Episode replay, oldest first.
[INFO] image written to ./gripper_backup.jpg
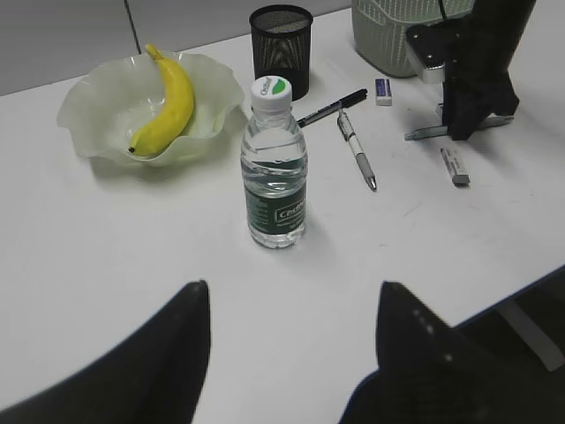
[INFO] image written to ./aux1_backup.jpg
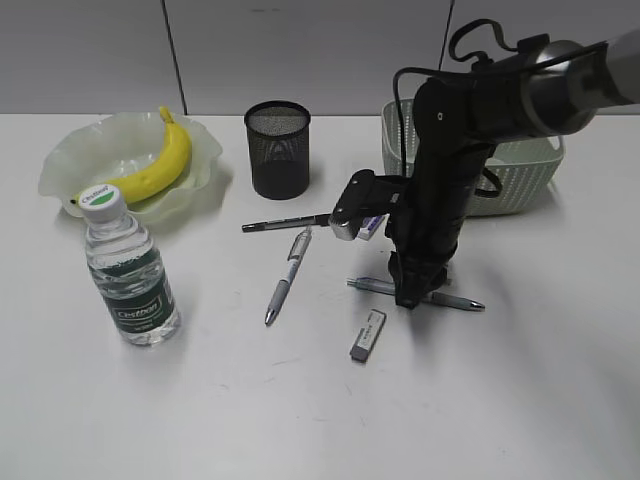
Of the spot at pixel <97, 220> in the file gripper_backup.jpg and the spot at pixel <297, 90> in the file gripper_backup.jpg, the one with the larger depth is the spot at pixel <297, 90> in the file gripper_backup.jpg.
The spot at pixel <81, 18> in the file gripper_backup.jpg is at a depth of 24.2 inches.
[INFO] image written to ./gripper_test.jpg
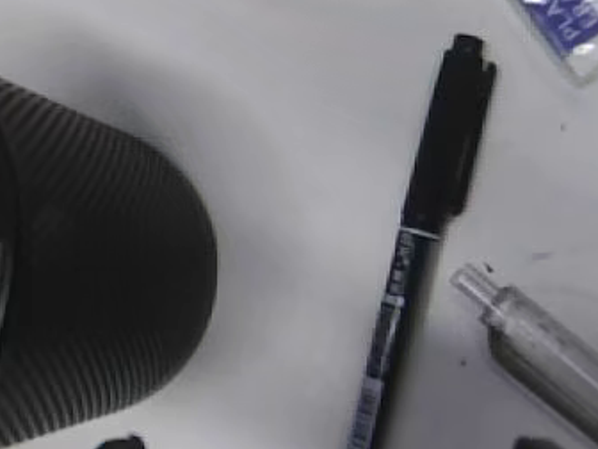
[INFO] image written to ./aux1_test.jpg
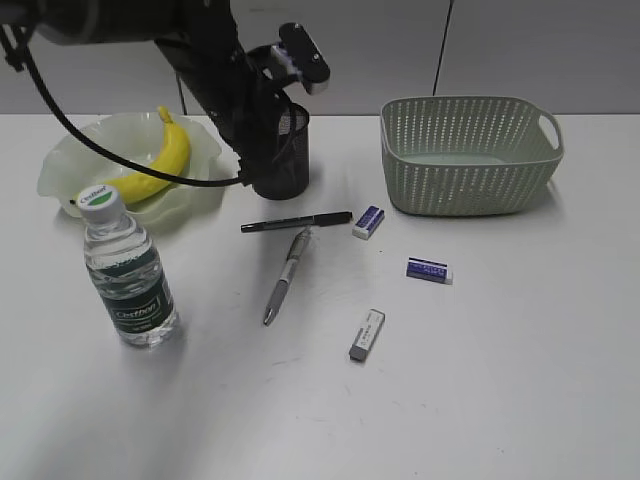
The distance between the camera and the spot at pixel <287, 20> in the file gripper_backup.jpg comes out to 23.1 inches.
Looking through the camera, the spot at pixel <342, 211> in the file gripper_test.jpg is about 8.9 inches away.
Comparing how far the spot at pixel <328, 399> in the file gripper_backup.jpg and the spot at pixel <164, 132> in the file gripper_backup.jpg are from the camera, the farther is the spot at pixel <164, 132> in the file gripper_backup.jpg.
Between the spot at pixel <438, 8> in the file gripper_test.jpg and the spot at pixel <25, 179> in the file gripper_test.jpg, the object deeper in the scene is the spot at pixel <438, 8> in the file gripper_test.jpg.
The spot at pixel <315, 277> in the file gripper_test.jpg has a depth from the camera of 8.9 inches.
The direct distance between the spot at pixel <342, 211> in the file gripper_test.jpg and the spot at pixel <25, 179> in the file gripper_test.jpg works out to 4.1 inches.
